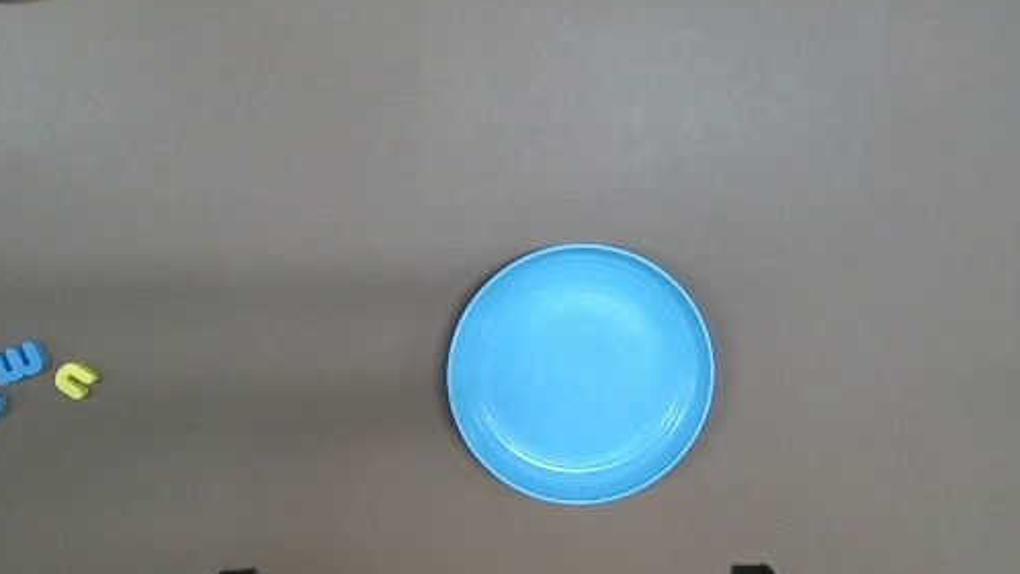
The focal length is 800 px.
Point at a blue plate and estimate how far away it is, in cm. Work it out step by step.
Position in the image: (580, 367)
Edges: (487, 467), (672, 281)
Span in the image = sqrt((672 - 487)^2 + (467 - 281)^2) = 262 px
Actual span ≈ 19.5 cm
Depth = focal length * actual span / span in the image = 800 * 19.5 / 262 = 59.5 cm
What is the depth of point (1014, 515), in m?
0.64
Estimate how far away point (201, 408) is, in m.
0.60
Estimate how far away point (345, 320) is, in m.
0.59
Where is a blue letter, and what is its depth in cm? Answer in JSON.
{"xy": [17, 363], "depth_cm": 58.2}
